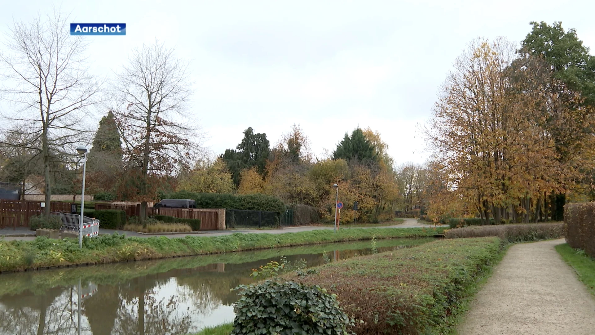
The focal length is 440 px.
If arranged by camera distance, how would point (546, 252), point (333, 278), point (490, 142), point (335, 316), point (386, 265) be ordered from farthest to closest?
point (490, 142), point (546, 252), point (386, 265), point (333, 278), point (335, 316)

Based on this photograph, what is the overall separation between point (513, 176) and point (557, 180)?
433 centimetres

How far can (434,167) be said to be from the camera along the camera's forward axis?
28.1 meters

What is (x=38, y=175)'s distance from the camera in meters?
24.2

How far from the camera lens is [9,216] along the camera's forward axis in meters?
23.5

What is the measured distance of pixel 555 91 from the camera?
3114 cm

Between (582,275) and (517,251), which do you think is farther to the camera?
(517,251)

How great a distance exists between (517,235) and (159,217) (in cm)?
2231

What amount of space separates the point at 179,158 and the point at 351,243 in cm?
1342

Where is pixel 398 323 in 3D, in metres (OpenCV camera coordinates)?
(1.26, 1.95, 5.49)

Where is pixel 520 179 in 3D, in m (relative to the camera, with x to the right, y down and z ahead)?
(13.10, 0.70, 25.86)

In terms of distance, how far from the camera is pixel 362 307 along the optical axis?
5648 mm

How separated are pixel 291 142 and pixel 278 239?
31989 millimetres

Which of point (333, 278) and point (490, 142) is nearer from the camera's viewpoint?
point (333, 278)

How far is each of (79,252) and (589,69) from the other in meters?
33.7

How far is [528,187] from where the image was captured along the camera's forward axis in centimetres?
2598

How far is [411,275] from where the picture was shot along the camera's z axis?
26.0 feet

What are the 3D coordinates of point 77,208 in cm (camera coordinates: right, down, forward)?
(-1504, 278, 3003)

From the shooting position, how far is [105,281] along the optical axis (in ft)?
45.2

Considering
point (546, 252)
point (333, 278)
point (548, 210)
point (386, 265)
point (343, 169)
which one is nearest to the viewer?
point (333, 278)

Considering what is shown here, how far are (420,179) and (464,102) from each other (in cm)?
4804

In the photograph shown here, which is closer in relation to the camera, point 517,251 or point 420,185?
point 517,251

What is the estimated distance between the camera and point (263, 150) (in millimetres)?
60375
